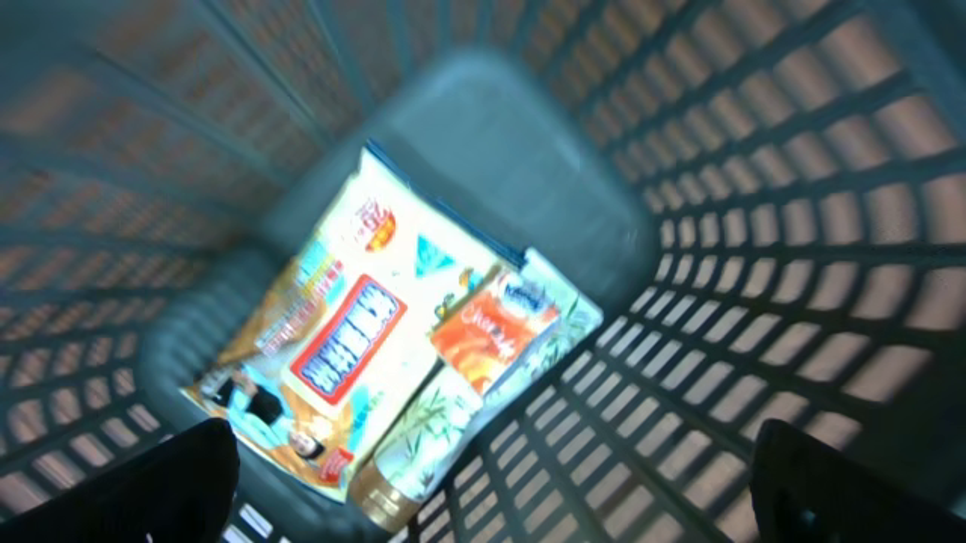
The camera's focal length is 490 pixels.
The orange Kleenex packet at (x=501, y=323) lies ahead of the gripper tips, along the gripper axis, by 20.0 cm.
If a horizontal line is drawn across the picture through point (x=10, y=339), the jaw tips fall below it.
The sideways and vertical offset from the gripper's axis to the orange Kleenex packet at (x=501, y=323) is 1.1 cm right and 9.7 cm down.
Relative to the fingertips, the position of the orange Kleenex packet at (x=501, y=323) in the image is higher.
